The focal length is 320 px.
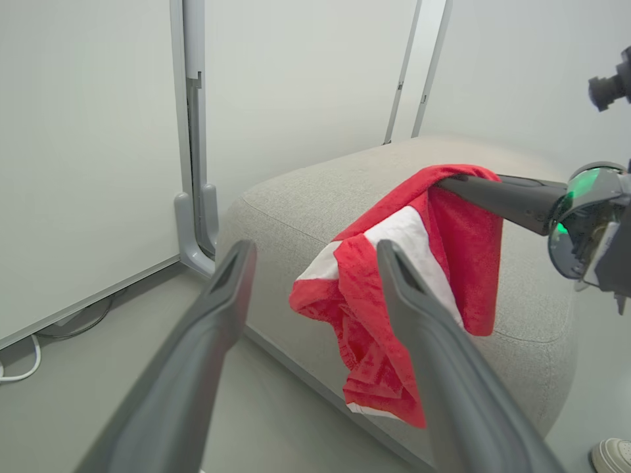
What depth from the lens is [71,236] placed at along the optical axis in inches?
22.97

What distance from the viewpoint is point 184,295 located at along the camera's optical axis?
0.808 m

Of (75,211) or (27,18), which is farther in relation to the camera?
(75,211)

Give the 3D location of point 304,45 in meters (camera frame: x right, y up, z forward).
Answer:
(-0.030, 0.530, 0.869)

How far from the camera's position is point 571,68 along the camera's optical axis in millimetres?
985

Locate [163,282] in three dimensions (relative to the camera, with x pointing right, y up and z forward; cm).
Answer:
(-39.0, -11.7, 84.3)

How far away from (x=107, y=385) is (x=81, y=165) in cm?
39.6

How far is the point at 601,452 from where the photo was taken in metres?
0.530

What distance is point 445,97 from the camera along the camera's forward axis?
1.334 meters

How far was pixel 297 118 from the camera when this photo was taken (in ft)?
3.205

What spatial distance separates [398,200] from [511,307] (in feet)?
0.821

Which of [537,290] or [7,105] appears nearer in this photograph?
[537,290]

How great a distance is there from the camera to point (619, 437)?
23.58 inches

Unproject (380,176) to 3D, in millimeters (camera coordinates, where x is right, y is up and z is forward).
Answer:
(125, 117, 620)

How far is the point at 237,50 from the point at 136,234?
461 millimetres

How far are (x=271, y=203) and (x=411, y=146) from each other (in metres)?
0.536

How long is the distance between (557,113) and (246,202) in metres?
1.137

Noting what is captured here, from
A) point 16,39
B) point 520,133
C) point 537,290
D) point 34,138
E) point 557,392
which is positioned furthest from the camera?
point 520,133

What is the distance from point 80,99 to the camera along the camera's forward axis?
51.0cm

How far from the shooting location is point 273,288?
19.91 inches

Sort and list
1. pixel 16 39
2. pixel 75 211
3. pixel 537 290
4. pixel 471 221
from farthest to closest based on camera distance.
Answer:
pixel 75 211
pixel 16 39
pixel 537 290
pixel 471 221

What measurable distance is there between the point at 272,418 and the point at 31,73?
2.157 ft

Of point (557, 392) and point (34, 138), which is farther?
point (34, 138)
